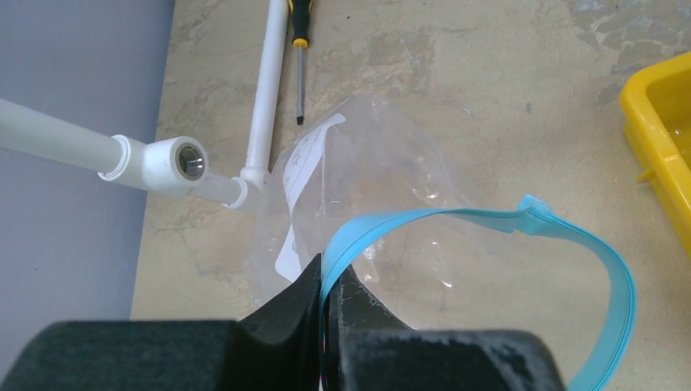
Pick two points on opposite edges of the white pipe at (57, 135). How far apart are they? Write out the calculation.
Real span ~ 2.4 cm
Edge pixels: (49, 159), (63, 120)
Span in pixels = sqrt((63 - 49)**2 + (159 - 120)**2) = 41 px
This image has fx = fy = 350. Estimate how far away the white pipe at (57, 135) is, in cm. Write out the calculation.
Distance = focal length * real span / span in pixels = 350 * 2.4 / 41 = 20.5 cm
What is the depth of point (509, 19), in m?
0.339
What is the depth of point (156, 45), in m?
0.533
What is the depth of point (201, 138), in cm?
46.2
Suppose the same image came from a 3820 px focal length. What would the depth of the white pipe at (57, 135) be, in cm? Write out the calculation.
Distance = focal length * real span / span in pixels = 3820 * 2.4 / 41 = 223.6 cm
